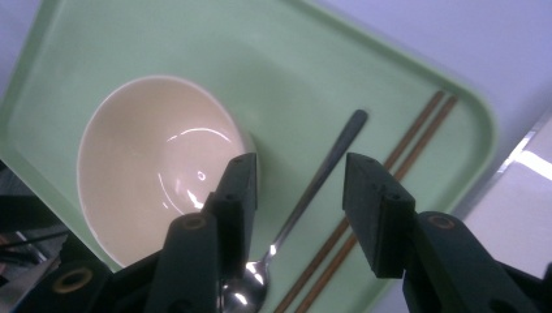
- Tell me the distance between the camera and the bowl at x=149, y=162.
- 21.5 cm
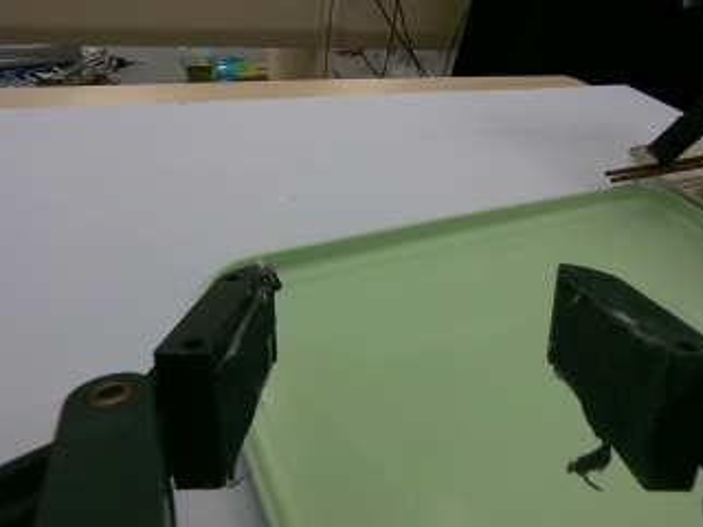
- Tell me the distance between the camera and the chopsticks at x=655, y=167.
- 38.8 cm
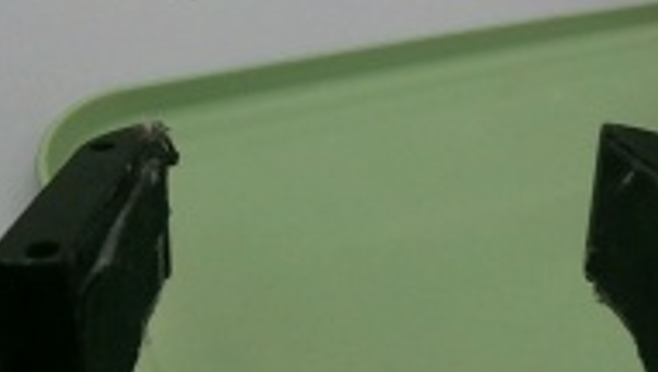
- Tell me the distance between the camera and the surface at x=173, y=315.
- 20.2 cm
